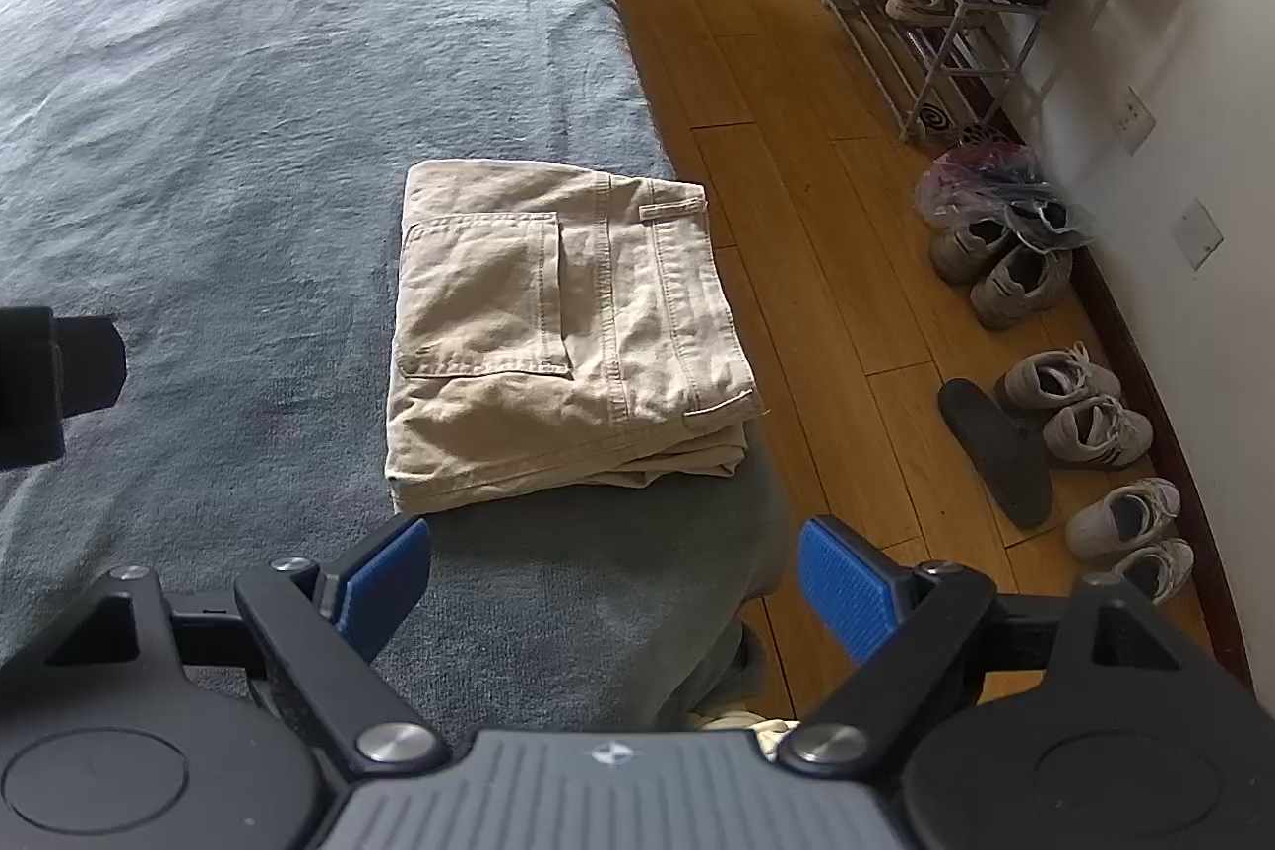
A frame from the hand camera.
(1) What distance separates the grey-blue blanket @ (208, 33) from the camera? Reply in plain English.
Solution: From the viewpoint of this photo, the grey-blue blanket @ (208, 33) is 62.8 cm away.
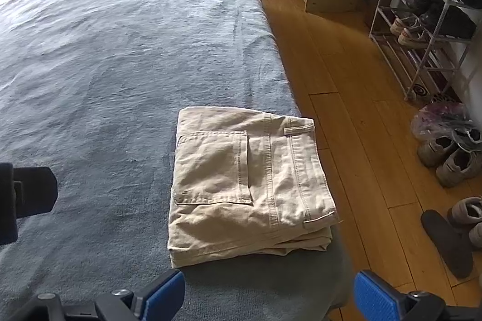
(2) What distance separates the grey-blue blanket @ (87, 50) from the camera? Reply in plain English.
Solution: From the viewpoint of this photo, the grey-blue blanket @ (87, 50) is 64.2 cm away.
